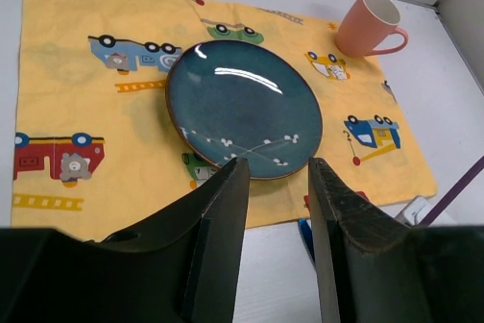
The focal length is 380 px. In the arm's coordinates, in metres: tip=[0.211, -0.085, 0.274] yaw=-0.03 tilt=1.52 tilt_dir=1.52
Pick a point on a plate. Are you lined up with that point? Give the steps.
Plate: at (240, 103)
Where the gripper would land if lowered vertically: (155, 293)
Error right in the image: about 0.061 m
Error up in the image: about 0.241 m
Image right, in the arm's axes = (cos(yaw), sin(yaw)) = (cos(-0.03), sin(-0.03)) = (1.000, -0.030)
Image up, in the arm's axes = (-sin(yaw), cos(yaw)) = (0.030, 1.000)
Move = error right * image right + error up * image up = 0.061 * (1.000, -0.030) + 0.241 * (0.030, 1.000) = (0.068, 0.239) m
Goal = tip + move = (0.211, -0.085) + (0.068, 0.239) = (0.279, 0.154) m
Distance to move = sqrt(0.068^2 + 0.239^2) = 0.248 m
Lined up (within 0.02 m)? 0.248 >= 0.02, so no
